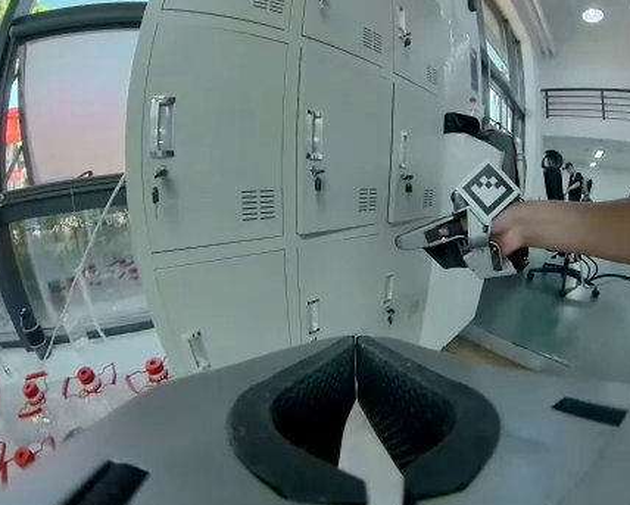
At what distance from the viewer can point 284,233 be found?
511mm

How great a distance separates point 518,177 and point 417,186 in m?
2.126

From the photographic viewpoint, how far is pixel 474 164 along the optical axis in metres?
0.777

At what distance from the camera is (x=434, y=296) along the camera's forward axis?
93.3cm

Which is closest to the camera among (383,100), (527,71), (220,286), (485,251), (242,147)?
(485,251)

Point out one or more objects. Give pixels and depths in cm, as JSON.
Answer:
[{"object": "lockers", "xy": [340, 137], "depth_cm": 50.6}]

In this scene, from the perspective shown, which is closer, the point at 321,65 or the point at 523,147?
the point at 321,65

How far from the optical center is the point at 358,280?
2.206 ft

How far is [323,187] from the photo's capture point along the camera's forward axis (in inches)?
20.56

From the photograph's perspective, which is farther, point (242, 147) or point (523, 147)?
point (523, 147)

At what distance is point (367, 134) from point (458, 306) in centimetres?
101.7

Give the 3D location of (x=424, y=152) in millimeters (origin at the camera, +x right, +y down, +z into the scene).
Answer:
(384, -356, 675)

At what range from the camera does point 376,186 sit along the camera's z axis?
1.984ft

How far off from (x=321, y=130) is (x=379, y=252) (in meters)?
0.406

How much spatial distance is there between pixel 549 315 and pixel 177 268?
6.851 feet

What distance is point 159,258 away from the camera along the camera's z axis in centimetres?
39.7

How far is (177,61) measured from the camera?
29.9 cm

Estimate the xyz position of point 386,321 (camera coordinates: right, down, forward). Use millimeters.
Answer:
(267, 272, 813)
